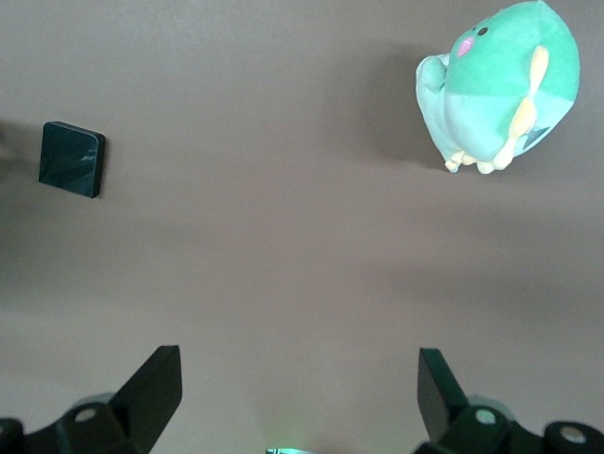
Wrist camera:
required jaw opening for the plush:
4 inches
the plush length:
7 inches
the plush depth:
13 inches
